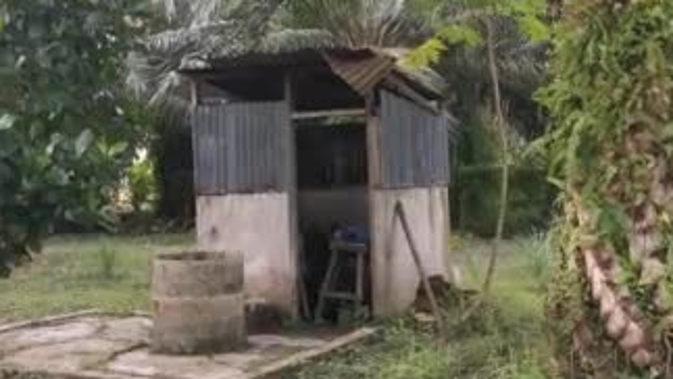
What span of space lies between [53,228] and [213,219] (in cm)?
475

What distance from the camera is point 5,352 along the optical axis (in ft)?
26.5

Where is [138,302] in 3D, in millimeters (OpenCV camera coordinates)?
(-2116, 1213, 10994)

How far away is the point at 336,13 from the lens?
9.03 meters

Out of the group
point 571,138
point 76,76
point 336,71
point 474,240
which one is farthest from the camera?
point 474,240

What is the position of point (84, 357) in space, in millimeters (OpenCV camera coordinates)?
(-1922, 1278, 7838)

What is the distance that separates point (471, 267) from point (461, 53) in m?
5.30

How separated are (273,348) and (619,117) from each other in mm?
3481

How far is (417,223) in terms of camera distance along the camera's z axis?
1001 centimetres

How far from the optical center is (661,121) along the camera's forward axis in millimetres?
6020

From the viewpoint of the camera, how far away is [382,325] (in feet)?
30.1

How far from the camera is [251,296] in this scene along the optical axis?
9.46 meters

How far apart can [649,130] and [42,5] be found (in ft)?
11.4

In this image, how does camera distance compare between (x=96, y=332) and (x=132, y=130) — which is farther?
(x=96, y=332)

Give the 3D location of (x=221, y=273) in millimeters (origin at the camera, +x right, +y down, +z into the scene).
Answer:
(-880, 647, 7901)

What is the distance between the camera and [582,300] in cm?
623

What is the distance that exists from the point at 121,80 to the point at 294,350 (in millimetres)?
3385

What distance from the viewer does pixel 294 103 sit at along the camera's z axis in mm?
10200

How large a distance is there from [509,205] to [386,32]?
373cm

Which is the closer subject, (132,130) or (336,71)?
(132,130)

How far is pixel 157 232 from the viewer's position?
21.4 metres

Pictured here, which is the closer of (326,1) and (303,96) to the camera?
(326,1)

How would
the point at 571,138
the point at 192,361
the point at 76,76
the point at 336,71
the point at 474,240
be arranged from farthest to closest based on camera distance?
the point at 474,240
the point at 336,71
the point at 192,361
the point at 571,138
the point at 76,76
